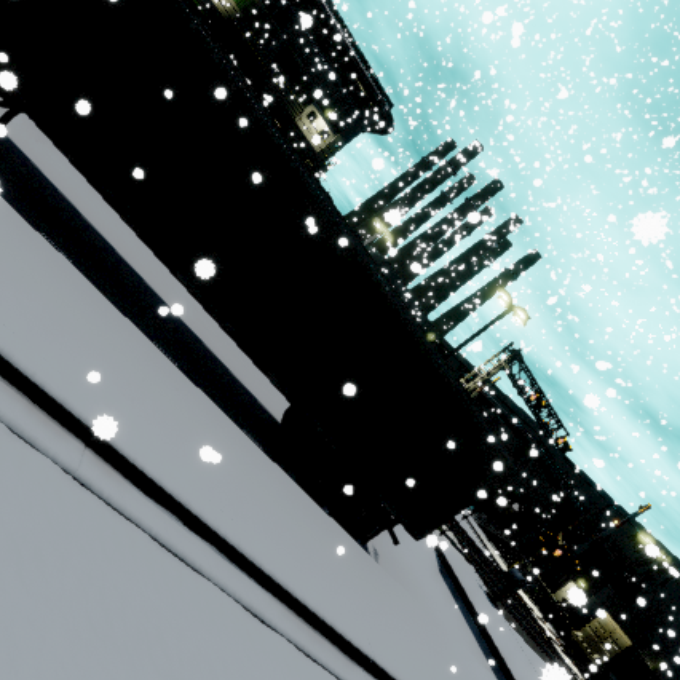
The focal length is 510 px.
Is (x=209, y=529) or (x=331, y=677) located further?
(x=331, y=677)

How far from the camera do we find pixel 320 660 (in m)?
6.30

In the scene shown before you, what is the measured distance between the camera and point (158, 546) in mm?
4988

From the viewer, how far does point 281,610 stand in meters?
6.19

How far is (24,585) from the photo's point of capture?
3.36 meters

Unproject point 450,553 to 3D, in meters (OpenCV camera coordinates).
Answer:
(4.28, 8.41, 21.16)

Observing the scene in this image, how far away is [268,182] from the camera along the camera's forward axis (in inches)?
320

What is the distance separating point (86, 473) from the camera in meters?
4.55

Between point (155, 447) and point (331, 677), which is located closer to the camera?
point (155, 447)

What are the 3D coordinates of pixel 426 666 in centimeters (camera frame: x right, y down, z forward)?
(142, 551, 908)

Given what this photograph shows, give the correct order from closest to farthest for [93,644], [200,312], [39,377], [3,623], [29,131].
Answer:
1. [3,623]
2. [93,644]
3. [39,377]
4. [29,131]
5. [200,312]

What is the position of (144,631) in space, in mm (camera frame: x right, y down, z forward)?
(-1593, 2339, 4098)

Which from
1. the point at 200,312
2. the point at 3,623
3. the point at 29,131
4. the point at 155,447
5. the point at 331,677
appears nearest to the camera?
the point at 3,623

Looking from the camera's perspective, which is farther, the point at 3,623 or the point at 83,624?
the point at 83,624

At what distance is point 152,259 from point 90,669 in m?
10.2

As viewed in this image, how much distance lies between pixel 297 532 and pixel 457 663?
18.8 ft

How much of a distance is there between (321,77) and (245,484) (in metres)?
36.2

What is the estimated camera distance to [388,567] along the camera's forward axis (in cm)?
1318

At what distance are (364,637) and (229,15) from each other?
34.3 m

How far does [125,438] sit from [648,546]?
22.0 feet

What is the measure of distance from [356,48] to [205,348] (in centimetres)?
3295

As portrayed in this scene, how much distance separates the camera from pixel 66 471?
4.42 meters

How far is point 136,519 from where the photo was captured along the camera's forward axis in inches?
190
